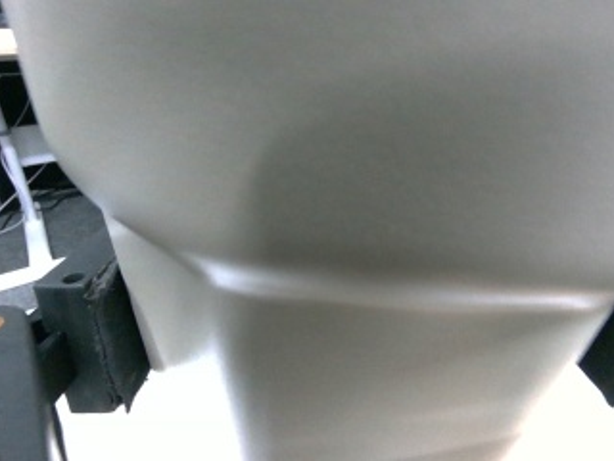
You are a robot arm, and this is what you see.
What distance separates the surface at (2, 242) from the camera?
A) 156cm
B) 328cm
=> A
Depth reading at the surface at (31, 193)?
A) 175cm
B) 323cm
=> A
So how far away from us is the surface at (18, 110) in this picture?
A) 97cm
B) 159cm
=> B
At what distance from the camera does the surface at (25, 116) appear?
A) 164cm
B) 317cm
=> A
